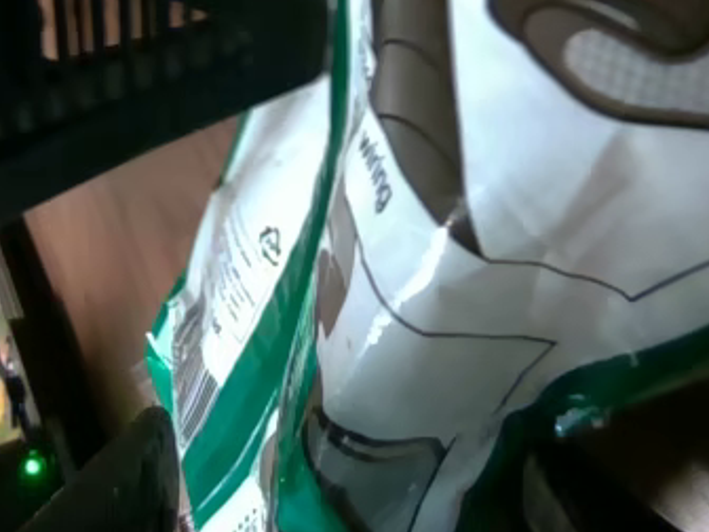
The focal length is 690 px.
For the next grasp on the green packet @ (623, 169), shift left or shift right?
Right, that's it.
